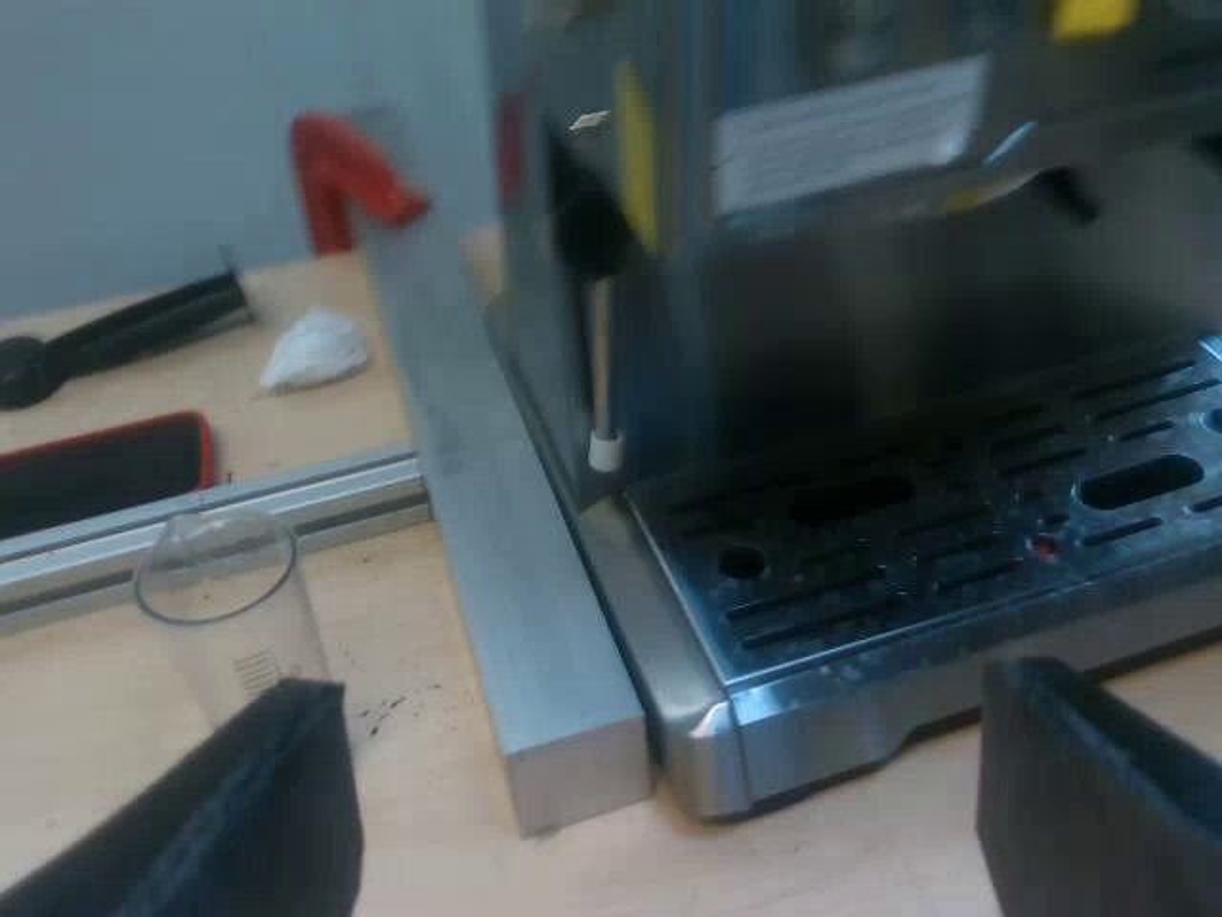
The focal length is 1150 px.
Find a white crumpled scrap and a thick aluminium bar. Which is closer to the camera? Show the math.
White crumpled scrap: at (316, 350), depth: about 64.3 cm
Thick aluminium bar: at (516, 633), depth: about 43.6 cm
Depths: 43.6 < 64.3
Answer: thick aluminium bar
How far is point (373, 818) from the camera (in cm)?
43.9
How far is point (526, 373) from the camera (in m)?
0.550
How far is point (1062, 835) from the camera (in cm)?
9.9
